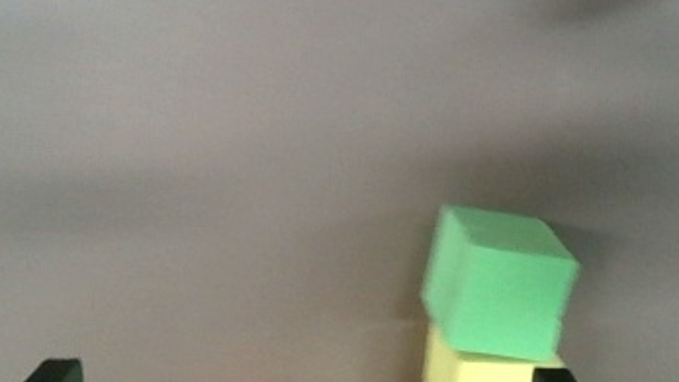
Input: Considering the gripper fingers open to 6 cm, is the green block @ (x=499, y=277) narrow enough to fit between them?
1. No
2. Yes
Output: 1
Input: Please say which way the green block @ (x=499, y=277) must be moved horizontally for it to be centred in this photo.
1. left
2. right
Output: 1
